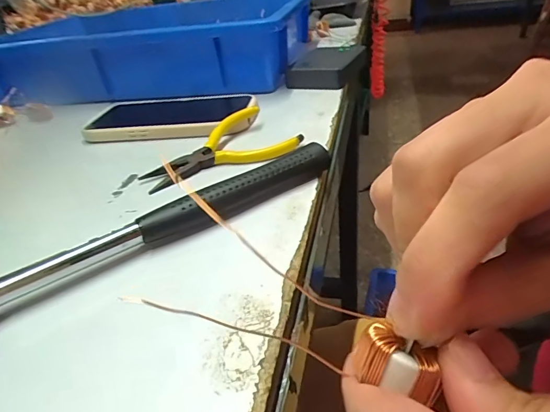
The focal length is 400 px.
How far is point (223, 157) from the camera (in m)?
0.309
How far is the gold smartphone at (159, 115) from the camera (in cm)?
39.3
